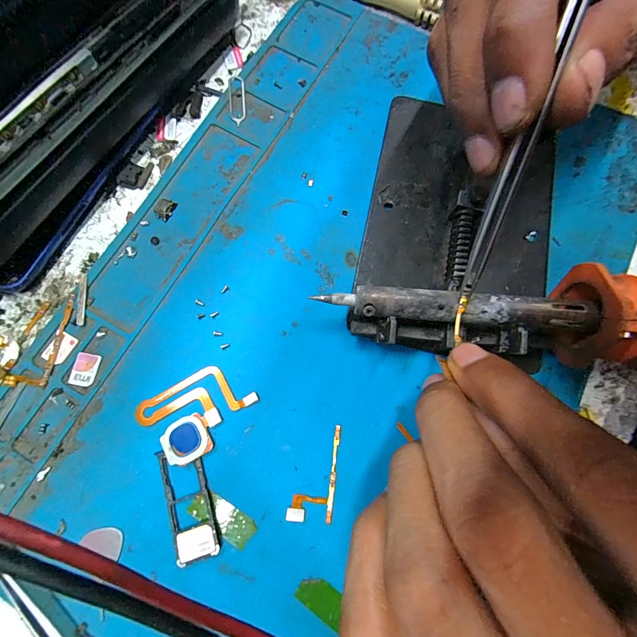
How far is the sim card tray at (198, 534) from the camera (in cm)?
10.9
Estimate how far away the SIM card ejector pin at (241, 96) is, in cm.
14.9
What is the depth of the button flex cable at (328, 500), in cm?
11.3
